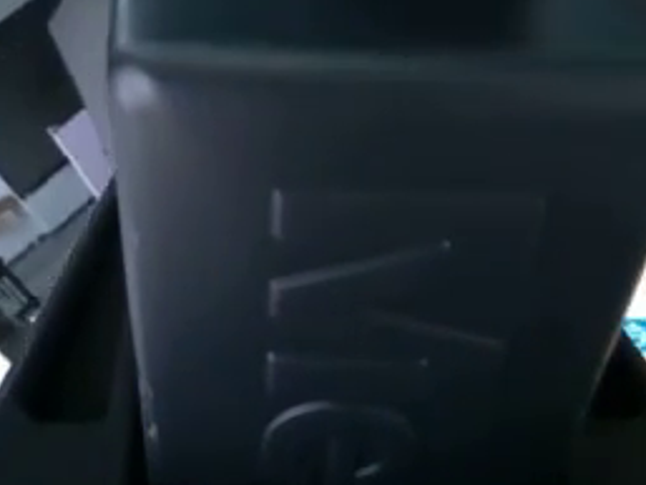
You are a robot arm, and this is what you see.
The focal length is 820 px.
the bottle near (400, 184) to point (64, 353) dist: 0.05 m.
the bottle near (400, 184) camera distance: 0.05 m.
estimated depth of point (179, 456): 0.07 m.
camera-to-point (363, 453) distance: 0.07 m.
depth at point (498, 275): 0.06 m.
distance from point (179, 456) to point (498, 275): 0.03 m.
depth to point (509, 375): 0.07 m.
farther from viewpoint point (476, 252) vs point (64, 353): Point (64, 353).
